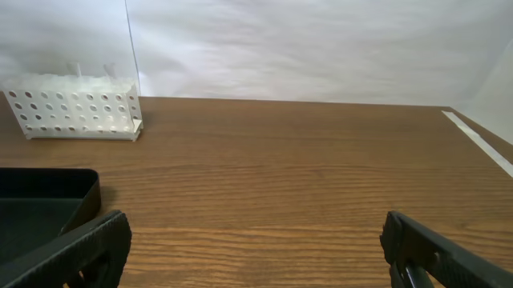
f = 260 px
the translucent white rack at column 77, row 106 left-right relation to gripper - Left.
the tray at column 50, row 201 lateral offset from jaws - Left by 26 cm.
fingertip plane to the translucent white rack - 29 cm.
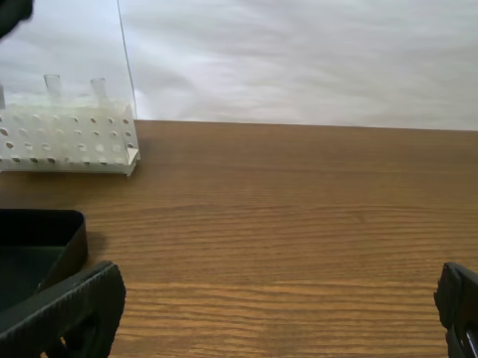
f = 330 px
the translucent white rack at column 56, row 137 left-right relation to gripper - Left.
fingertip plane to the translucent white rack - 29 cm.
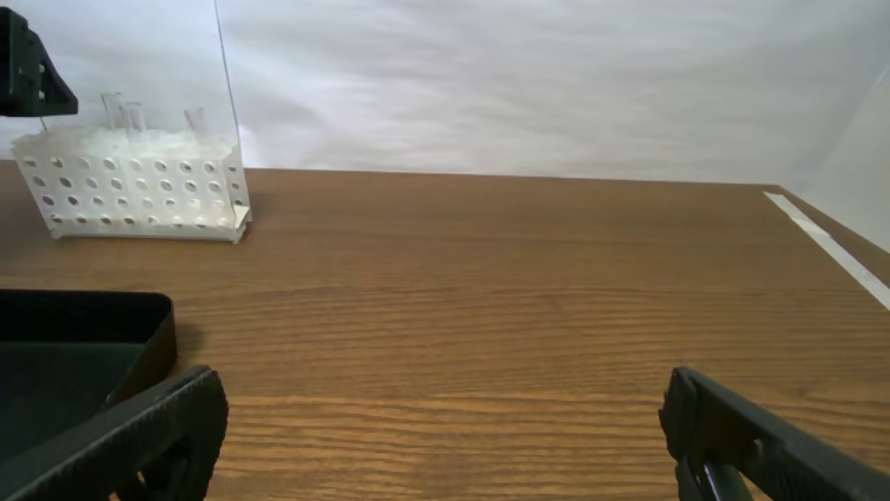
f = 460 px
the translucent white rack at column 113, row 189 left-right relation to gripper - Left.
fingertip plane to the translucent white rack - 29 cm.
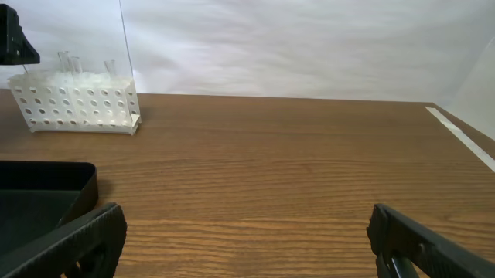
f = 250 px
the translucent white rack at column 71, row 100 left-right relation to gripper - Left.
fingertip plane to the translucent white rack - 29 cm.
